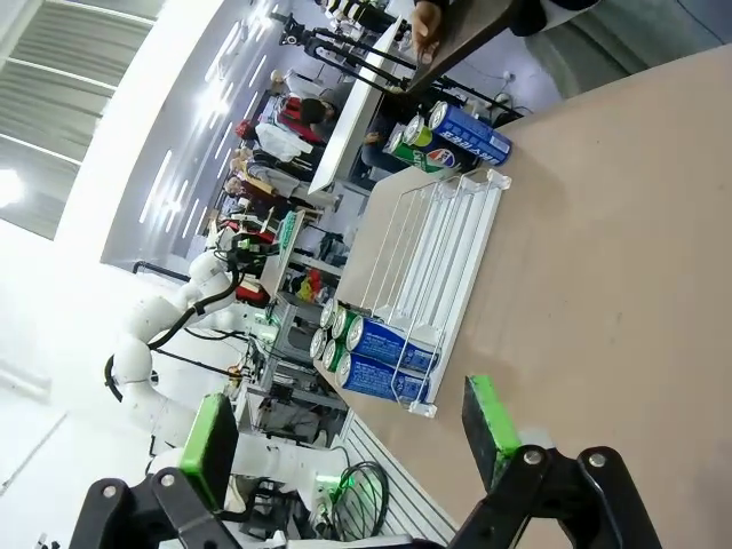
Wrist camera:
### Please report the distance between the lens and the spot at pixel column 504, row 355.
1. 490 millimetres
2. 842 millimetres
1. 490 millimetres

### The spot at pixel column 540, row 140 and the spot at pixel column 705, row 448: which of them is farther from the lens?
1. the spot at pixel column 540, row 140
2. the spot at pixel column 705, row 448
1. the spot at pixel column 540, row 140

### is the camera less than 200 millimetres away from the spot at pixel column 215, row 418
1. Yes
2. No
1. Yes

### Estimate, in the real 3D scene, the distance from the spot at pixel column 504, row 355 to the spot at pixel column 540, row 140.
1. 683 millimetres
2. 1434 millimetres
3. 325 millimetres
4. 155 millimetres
3. 325 millimetres

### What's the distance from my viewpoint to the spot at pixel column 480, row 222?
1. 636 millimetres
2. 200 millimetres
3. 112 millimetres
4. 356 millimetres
1. 636 millimetres

